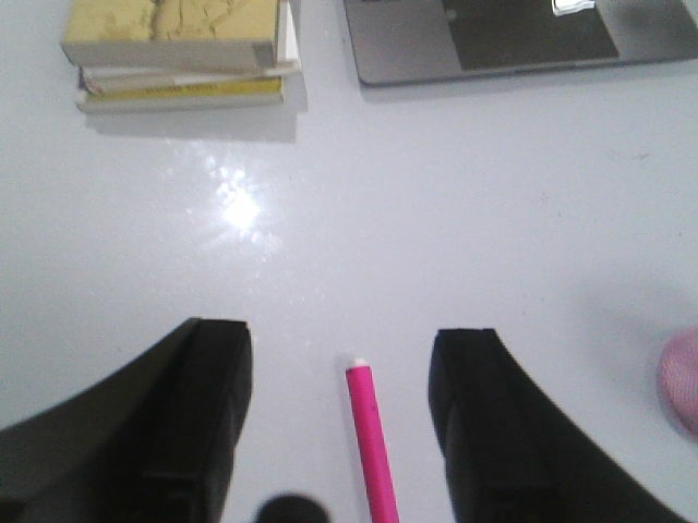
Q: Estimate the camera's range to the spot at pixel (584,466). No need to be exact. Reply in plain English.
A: Looking through the camera, the spot at pixel (584,466) is about 7 cm away.
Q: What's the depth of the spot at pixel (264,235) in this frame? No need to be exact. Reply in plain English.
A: In this image, the depth of the spot at pixel (264,235) is roughly 37 cm.
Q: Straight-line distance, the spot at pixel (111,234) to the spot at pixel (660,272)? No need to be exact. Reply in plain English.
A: distance from the spot at pixel (111,234) to the spot at pixel (660,272) is roughly 38 cm
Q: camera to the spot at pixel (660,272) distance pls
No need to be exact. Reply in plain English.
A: Measured from the camera, the spot at pixel (660,272) is 38 cm away.
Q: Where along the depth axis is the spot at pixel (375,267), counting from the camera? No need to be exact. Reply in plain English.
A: The distance between the lens and the spot at pixel (375,267) is 37 cm.
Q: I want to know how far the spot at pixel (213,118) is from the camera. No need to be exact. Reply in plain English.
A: The distance between the lens and the spot at pixel (213,118) is 41 cm.
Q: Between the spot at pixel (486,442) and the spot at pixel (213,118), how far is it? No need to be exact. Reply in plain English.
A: distance from the spot at pixel (213,118) to the spot at pixel (486,442) is roughly 38 cm
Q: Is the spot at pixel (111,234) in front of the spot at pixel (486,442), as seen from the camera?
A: no
